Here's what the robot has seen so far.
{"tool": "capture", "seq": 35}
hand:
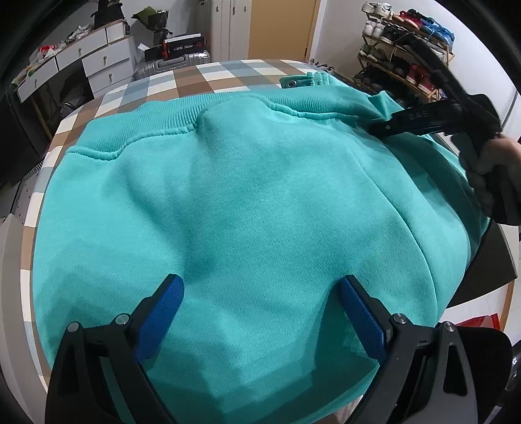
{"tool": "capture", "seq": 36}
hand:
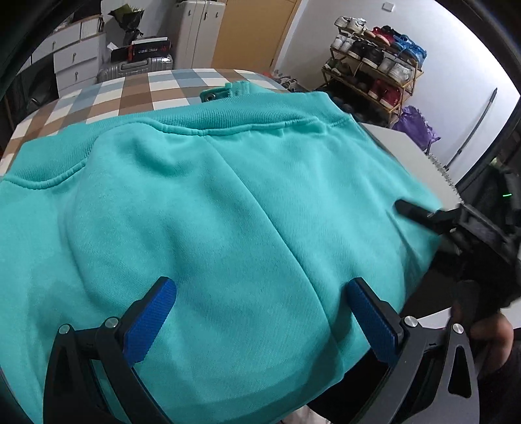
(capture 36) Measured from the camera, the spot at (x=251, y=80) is forty-two centimetres away.
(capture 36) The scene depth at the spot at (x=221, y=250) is ten centimetres.
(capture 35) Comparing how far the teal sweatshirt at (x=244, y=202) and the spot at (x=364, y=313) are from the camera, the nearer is the spot at (x=364, y=313).
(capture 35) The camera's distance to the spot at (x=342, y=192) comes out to twelve centimetres.
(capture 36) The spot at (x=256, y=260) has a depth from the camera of ten centimetres.
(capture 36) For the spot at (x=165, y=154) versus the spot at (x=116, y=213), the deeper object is the spot at (x=165, y=154).
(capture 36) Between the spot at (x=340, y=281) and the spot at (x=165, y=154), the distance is fourteen centimetres.
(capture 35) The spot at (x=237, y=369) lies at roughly eight centimetres from the camera.
